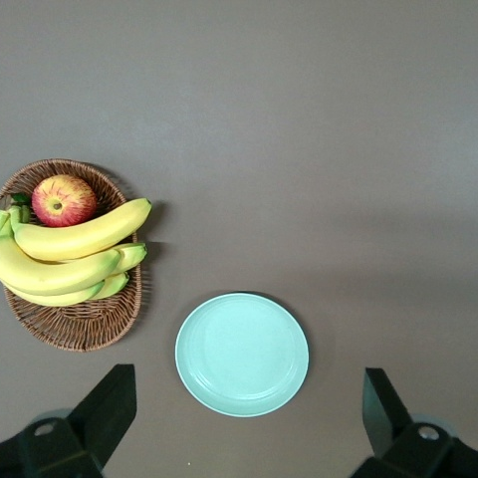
1. Estimate, in the real 3D scene, the distance from the plate @ [242, 354] to the basket @ [73, 324].
26.1 centimeters.
2. the plate, width
20.2 centimeters.
3. What's the depth to the plate?
59.2 centimeters.
